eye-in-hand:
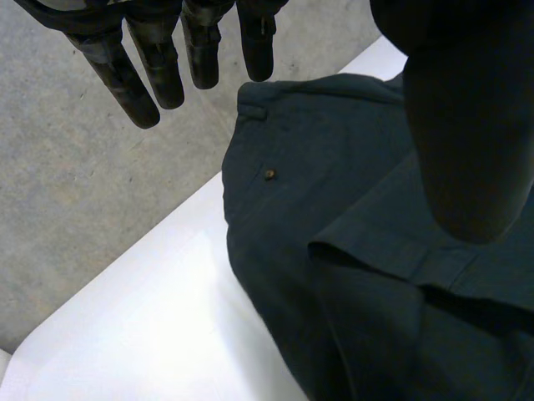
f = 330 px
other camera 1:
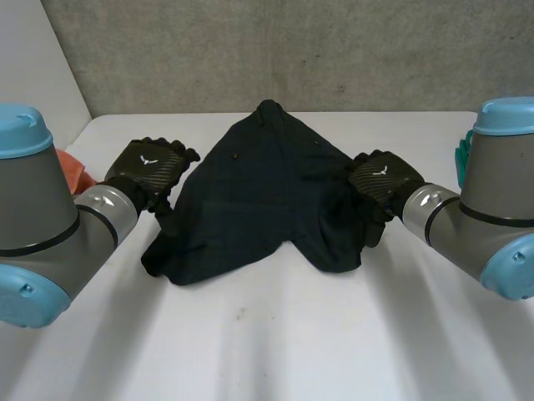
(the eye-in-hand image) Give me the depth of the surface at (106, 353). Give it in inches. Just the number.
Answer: 16.9
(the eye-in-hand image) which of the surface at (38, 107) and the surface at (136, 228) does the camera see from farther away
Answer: surface at (136, 228)
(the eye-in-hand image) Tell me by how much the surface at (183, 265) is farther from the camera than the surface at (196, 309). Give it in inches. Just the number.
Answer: 3.1
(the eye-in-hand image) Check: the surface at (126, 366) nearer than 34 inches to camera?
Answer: Yes.
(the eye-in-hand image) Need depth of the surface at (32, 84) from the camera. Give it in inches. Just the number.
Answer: 20.4
